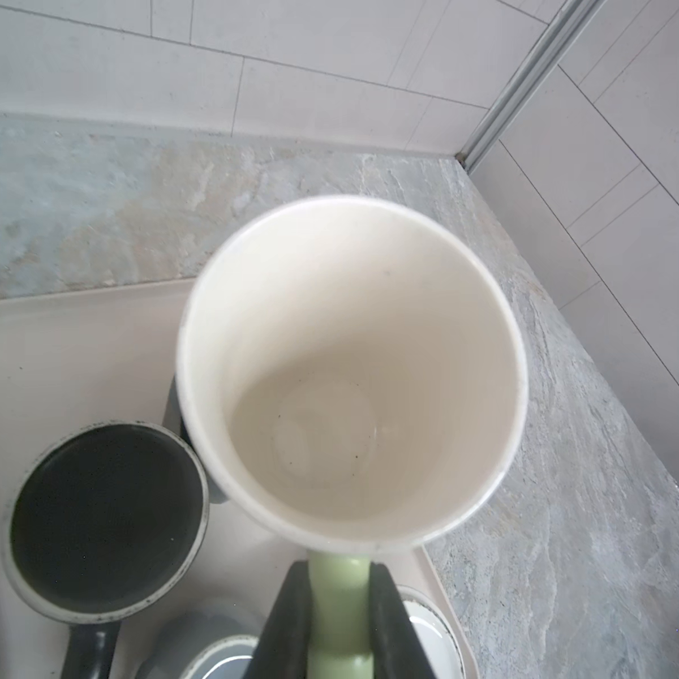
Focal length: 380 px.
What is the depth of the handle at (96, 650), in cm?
14.9
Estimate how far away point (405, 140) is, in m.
0.613
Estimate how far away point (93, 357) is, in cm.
27.9
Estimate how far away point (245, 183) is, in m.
0.428
